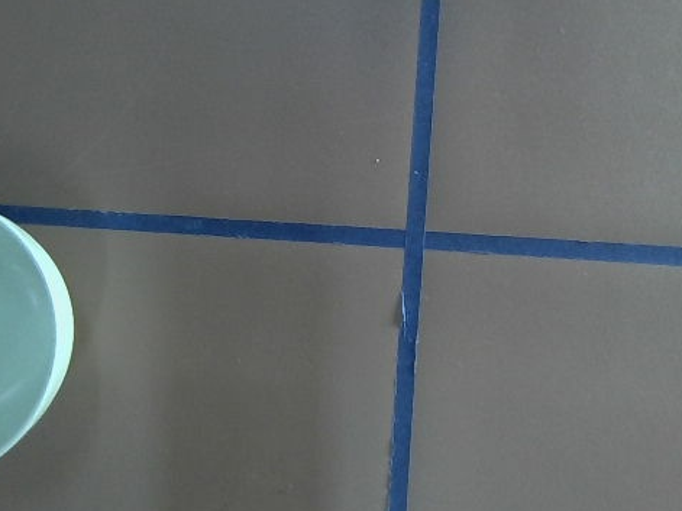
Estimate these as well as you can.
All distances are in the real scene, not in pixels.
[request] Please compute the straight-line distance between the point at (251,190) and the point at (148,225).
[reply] 0.060 meters
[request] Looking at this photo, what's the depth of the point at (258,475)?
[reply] 0.363 meters
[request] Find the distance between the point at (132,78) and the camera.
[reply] 0.368 meters
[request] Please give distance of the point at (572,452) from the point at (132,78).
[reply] 0.309 meters
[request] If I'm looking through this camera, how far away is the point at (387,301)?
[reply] 0.358 meters
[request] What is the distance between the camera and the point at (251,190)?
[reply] 0.363 meters
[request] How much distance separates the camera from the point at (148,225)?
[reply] 0.368 meters
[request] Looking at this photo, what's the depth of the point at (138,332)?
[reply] 0.369 meters
